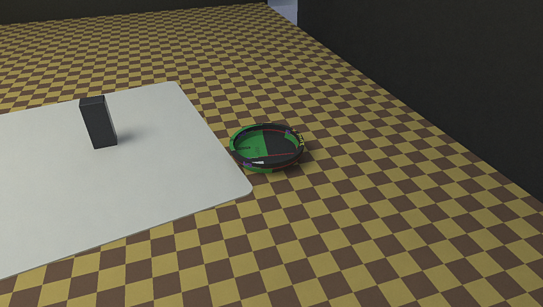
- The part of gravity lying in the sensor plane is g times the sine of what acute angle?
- 55°
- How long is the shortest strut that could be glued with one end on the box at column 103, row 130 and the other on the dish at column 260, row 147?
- 13.7 cm
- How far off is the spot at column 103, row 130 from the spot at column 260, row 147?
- 18.1 cm
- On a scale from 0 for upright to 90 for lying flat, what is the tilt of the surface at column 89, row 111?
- 0°
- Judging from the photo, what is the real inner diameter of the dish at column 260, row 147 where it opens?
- 7.4 cm
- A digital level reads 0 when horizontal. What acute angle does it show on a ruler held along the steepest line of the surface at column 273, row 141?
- 0°
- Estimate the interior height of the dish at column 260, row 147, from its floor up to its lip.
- 1.2 cm
